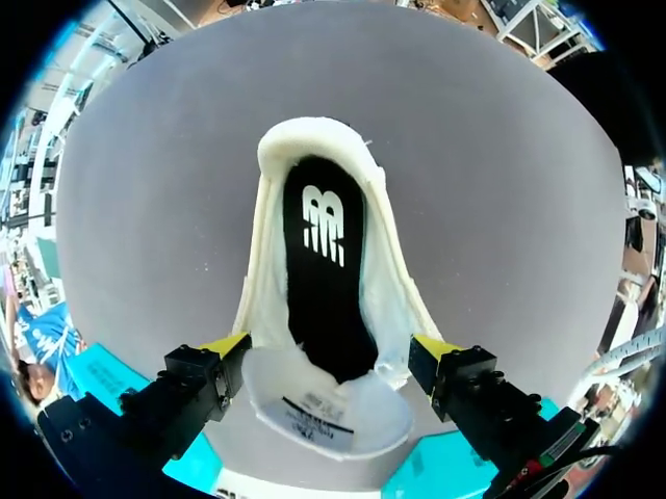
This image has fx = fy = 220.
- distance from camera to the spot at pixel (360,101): 6.9 in.
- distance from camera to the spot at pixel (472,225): 7.4 in.
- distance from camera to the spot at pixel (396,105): 6.8 in.
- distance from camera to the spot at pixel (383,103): 6.8 in.
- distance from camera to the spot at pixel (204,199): 7.9 in.
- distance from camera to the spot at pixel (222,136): 7.4 in.
